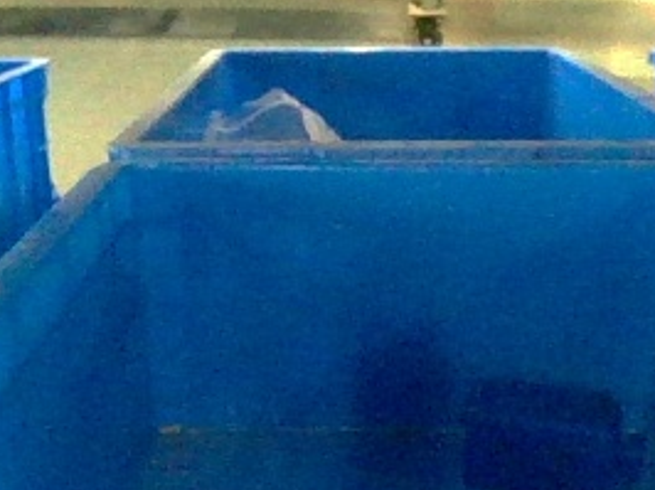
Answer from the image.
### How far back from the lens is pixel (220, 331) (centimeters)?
54.3

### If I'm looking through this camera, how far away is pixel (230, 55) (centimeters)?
97.2

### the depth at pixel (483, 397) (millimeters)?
502

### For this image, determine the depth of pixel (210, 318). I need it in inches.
21.3

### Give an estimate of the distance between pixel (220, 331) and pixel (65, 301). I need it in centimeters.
15.3

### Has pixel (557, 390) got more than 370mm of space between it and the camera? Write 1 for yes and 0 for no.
1

